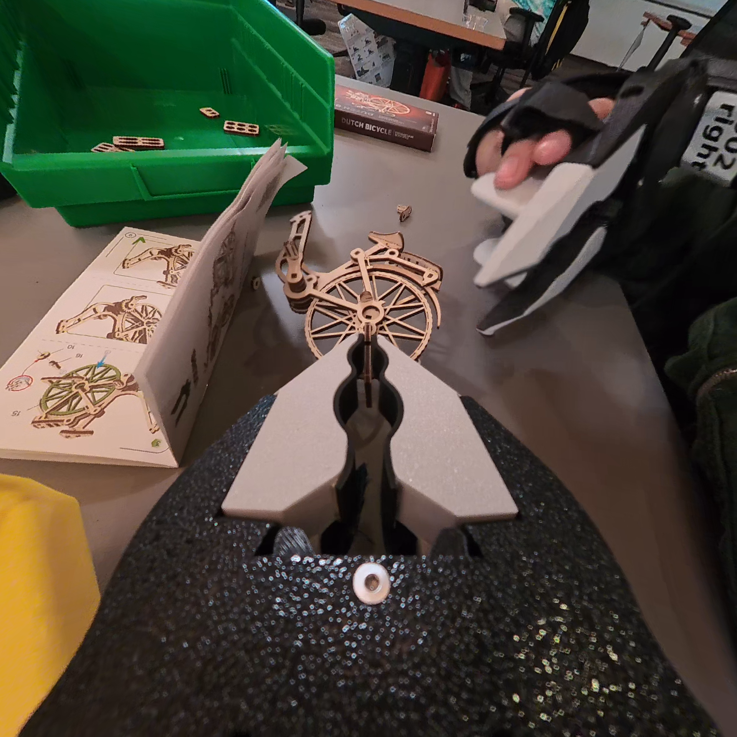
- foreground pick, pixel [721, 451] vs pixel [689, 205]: pixel [721, 451]
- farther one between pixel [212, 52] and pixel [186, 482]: pixel [212, 52]
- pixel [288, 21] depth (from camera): 25cm
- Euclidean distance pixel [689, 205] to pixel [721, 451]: 21cm
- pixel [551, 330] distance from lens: 25cm
